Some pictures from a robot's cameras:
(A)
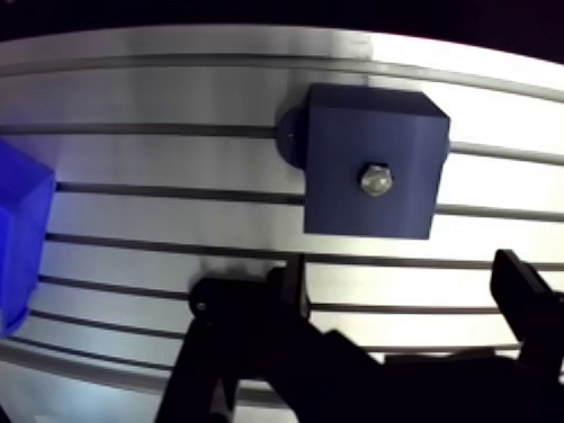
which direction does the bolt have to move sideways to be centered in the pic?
left

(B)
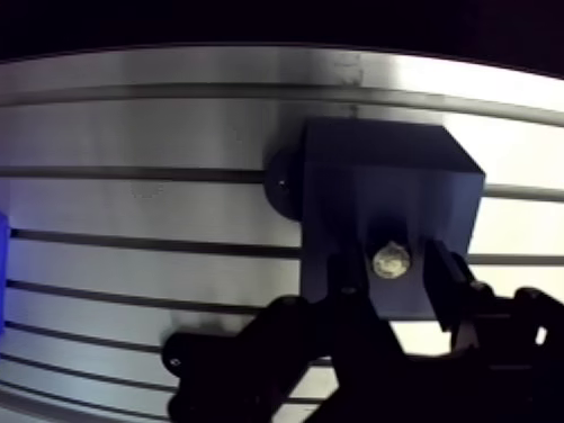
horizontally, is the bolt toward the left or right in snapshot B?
right

